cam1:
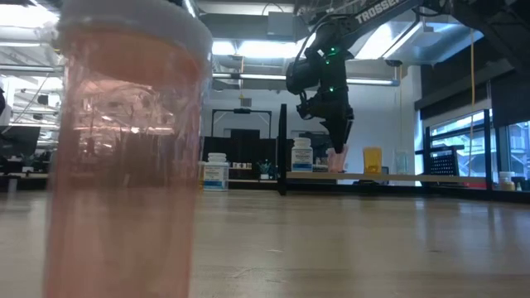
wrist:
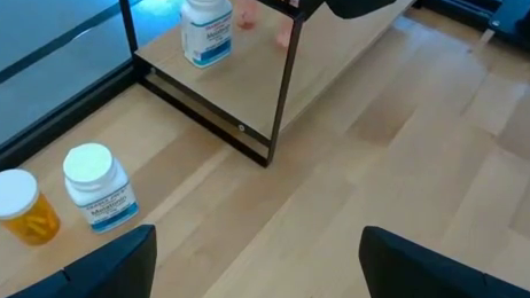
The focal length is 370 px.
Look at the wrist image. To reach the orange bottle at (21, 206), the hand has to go left.
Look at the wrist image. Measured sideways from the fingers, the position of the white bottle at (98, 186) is 11.3 centimetres left.
